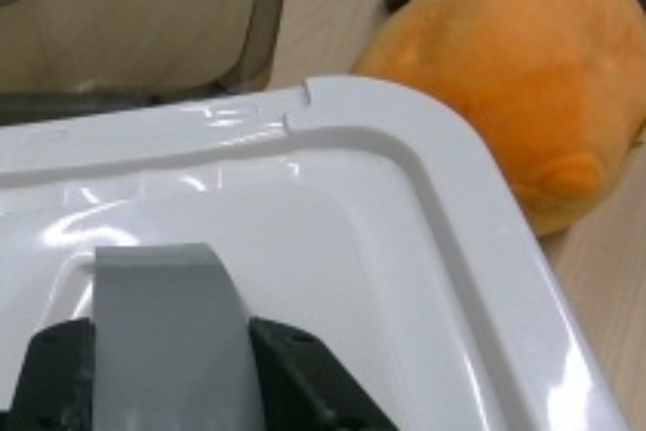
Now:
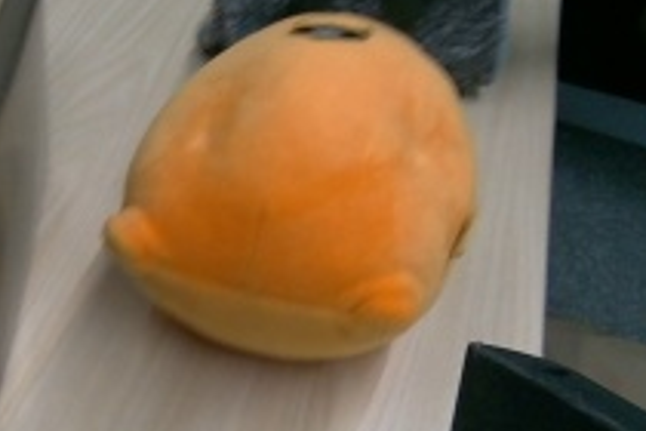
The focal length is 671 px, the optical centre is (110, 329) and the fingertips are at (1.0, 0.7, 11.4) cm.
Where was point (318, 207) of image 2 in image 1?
[515, 101]
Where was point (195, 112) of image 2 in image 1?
[404, 36]
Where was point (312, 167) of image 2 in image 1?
[510, 69]
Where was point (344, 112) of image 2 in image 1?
[540, 25]
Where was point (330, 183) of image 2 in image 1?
[526, 81]
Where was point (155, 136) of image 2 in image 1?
[368, 59]
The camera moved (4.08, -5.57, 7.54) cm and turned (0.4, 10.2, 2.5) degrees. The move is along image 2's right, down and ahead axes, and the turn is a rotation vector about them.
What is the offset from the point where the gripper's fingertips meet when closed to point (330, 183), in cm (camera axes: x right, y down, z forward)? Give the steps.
In image 1: (526, 81)
Lens distortion: small
With the camera's turn undone = (526, 81) rotated by (-0.4, -10.2, -2.5) degrees = (365, 93)
Disparity in y = 93 - 183 = -90 px
Pixels from centre = 93 - 329 = -236 px
Depth = (focal length * move down - pixels from centre * move ahead) / disparity = (671 * (-5.57) - (-236) * 7.54) / (-90) = (-3737.47 - (-1779.44)) / (-90) = -1958.03 / (-90) = 21.8 cm
Right of the camera = (x - centre x) * depth / focal length = (330 - 110) * 21.8 / 671 = 7.1 cm
Down from the camera = (y - centre y) * depth / focal length = (183 - 329) * 21.8 / 671 = -4.7 cm
Offset = (right, down, depth) - fingertips = (7.1, -4.7, 21.8) - (1.0, 0.7, 11.4) = (6.1, -5.4, 10.4) cm
If I closed now, would that point be between the fingertips? no
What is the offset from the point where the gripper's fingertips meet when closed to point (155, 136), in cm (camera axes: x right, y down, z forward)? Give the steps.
In image 1: (368, 59)
Lens distortion: small
With the camera's turn undone = (368, 59) rotated by (-0.4, -10.2, -2.5) degrees = (227, 69)
Disparity in x = 227 - 155 = 72 px
Pixels from centre = 227 - 110 = 117 px
Depth = (focal length * move right - pixels from centre * move ahead) / disparity = (671 * 4.08 - 117 * 7.54) / 72 = (2737.68 - 882.18) / 72 = 1855.5 / 72 = 25.8 cm
Right of the camera = (x - centre x) * depth / focal length = (155 - 110) * 25.8 / 671 = 1.7 cm
Down from the camera = (y - centre y) * depth / focal length = (136 - 329) * 25.8 / 671 = -7.4 cm
Offset = (right, down, depth) - fingertips = (1.7, -7.4, 25.8) - (1.0, 0.7, 11.4) = (0.7, -8.1, 14.4) cm
If I closed now, would that point be between the fingertips? no
